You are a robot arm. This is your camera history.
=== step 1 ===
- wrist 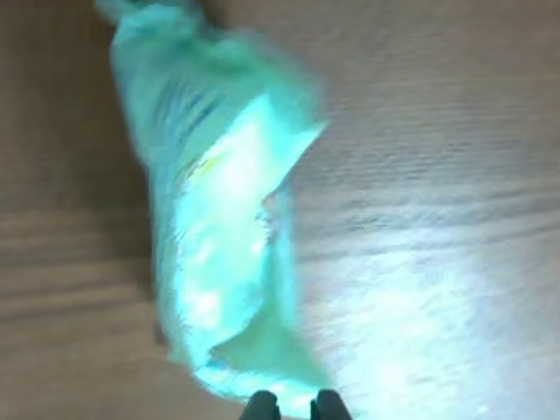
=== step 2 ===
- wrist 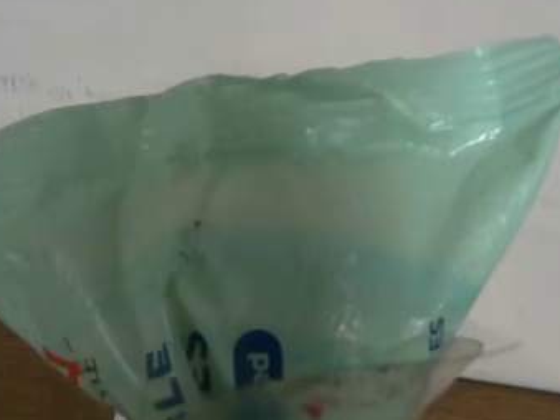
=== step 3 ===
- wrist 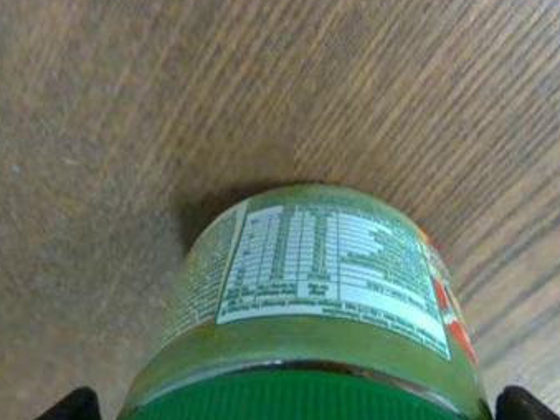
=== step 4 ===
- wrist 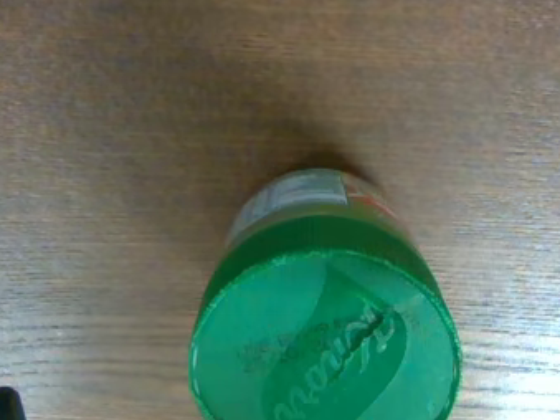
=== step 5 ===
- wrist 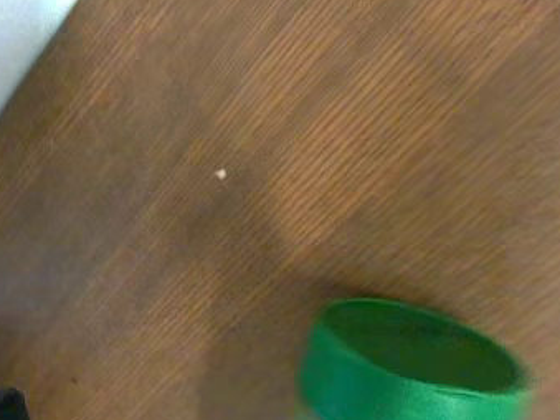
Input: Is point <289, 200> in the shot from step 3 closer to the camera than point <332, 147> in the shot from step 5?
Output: Yep
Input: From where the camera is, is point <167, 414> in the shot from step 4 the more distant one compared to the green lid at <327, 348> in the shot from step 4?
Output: Yep
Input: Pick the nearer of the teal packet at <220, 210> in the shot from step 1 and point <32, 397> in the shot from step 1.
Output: The teal packet at <220, 210> in the shot from step 1
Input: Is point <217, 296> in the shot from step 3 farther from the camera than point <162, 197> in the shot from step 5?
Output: Nope
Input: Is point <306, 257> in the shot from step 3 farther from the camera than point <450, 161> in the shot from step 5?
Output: Nope
